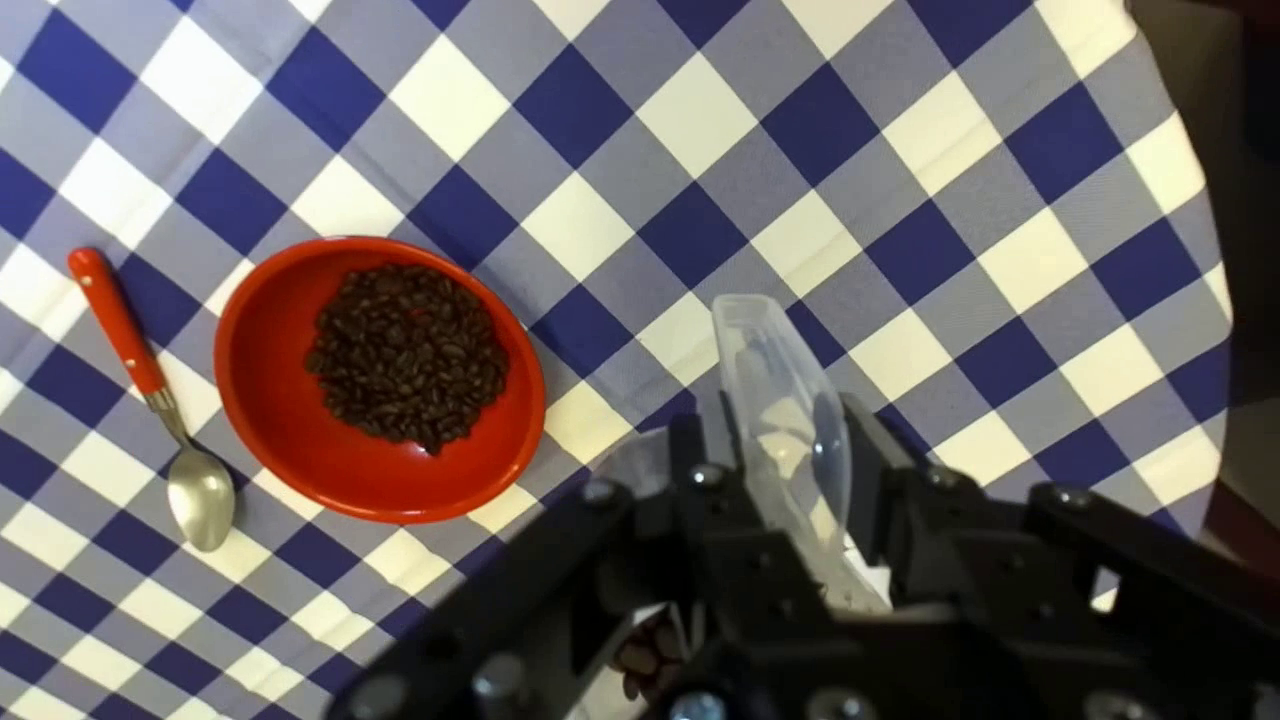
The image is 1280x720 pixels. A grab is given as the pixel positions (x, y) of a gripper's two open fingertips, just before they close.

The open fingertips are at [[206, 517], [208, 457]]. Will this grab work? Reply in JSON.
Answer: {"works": false, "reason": "finger_hits_object"}

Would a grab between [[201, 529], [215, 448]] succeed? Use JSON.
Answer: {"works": false, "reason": "finger_hits_object"}

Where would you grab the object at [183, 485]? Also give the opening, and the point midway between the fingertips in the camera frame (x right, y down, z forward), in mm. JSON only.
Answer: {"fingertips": [[155, 493], [260, 487]], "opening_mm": 69, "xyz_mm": [-275, 83, 467]}

